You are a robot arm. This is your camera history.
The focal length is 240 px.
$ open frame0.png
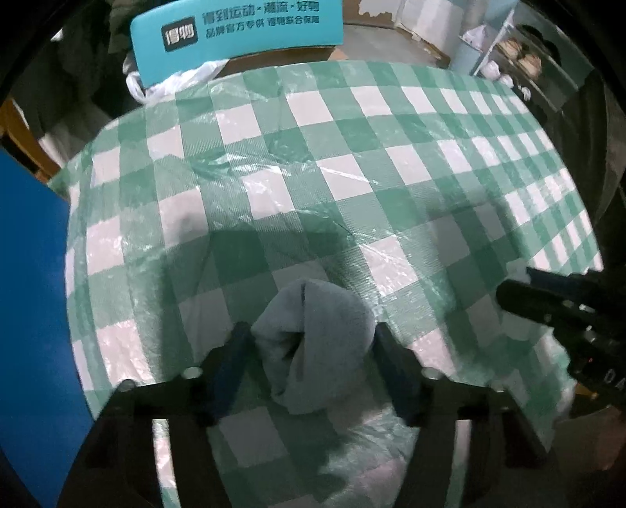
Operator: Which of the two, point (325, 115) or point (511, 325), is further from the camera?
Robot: point (325, 115)
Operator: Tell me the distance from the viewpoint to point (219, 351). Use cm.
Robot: 8.6 cm
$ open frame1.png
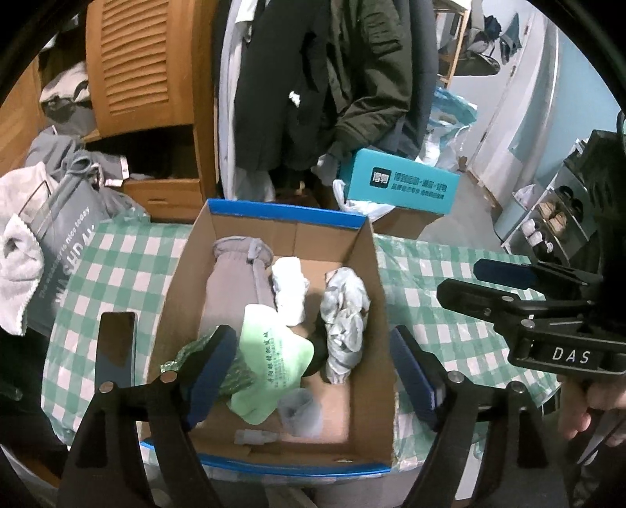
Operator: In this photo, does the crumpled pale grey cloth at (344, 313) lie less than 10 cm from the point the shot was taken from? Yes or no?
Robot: no
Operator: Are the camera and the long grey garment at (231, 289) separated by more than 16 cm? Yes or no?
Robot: yes
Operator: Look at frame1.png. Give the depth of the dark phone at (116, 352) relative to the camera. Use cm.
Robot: 24.9 cm
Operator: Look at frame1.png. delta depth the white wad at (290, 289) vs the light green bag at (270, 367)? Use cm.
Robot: 5.6 cm
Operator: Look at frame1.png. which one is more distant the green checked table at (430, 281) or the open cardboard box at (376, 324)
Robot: the green checked table
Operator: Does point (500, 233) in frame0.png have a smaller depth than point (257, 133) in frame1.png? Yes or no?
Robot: yes
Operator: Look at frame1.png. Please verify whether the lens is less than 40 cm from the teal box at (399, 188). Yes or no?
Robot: no
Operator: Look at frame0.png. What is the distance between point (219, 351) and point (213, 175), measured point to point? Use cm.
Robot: 11.1 cm
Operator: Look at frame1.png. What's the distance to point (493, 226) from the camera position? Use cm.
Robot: 126.2 cm
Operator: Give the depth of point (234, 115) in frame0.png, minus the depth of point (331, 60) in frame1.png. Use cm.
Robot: -29.3 cm
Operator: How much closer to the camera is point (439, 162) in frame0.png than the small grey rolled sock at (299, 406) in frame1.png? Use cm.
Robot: 7.5 cm
